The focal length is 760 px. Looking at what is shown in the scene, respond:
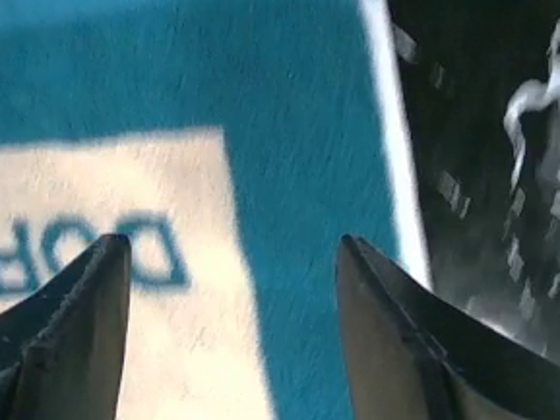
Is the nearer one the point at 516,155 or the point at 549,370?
the point at 549,370

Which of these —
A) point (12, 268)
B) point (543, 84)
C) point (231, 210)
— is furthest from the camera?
point (12, 268)

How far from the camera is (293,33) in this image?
0.677ft

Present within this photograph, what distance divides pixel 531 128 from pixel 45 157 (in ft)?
0.468

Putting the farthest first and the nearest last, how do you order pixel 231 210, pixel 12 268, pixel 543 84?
pixel 12 268, pixel 231 210, pixel 543 84

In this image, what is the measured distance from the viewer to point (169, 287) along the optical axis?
0.775ft

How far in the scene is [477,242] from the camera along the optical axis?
21.3 cm

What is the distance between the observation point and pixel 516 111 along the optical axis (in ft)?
0.657

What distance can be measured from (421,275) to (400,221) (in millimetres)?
17

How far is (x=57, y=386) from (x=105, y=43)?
0.148 m

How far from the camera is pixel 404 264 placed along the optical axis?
0.217 m

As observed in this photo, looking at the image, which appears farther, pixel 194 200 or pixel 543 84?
pixel 194 200

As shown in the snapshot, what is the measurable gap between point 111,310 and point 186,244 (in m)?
0.102

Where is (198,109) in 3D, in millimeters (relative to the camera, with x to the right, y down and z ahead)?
(-24, -29, 217)

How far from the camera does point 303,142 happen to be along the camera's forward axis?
21.4 centimetres

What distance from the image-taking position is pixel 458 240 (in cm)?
21.4

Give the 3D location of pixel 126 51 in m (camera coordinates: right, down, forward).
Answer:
(-0.045, -0.047, 0.218)

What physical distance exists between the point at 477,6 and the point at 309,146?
5.8 cm

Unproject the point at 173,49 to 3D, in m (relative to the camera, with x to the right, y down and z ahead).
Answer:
(-0.031, -0.046, 0.215)

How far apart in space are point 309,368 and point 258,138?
7.2cm

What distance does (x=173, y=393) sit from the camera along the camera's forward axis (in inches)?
9.74

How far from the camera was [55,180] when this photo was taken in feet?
0.769

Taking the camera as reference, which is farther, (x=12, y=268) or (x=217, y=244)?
(x=12, y=268)
